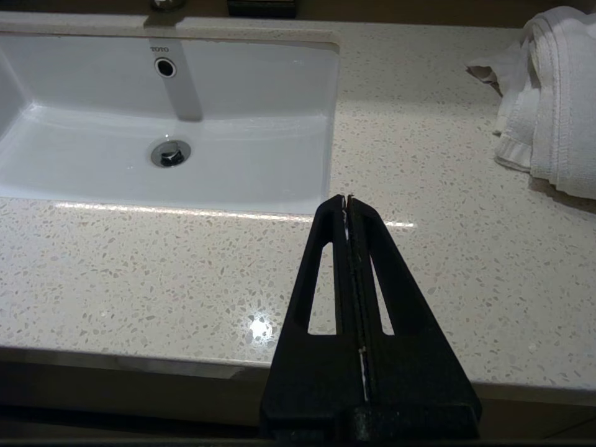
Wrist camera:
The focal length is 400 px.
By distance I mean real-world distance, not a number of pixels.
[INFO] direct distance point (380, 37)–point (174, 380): 16.9 in
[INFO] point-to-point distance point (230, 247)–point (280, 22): 14.1 in
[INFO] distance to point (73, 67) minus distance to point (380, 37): 4.0 in
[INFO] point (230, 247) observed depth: 11.4 in
